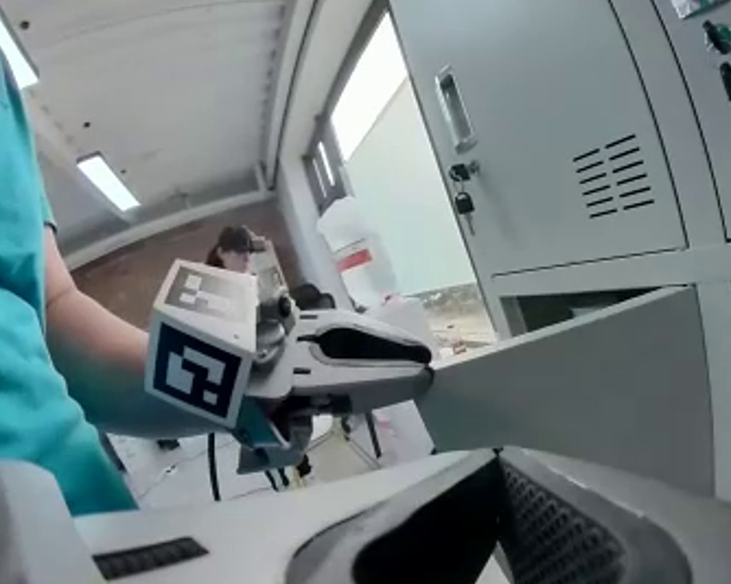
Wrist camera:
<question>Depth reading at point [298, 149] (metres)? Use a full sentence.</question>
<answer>In camera coordinates, point [298, 149] has a depth of 3.848 m.</answer>
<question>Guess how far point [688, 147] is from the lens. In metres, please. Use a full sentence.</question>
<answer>In this image, the depth of point [688, 147] is roughly 0.145 m.</answer>
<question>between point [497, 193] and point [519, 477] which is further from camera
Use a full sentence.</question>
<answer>Of point [497, 193] and point [519, 477], the more distant from the viewpoint is point [497, 193].</answer>
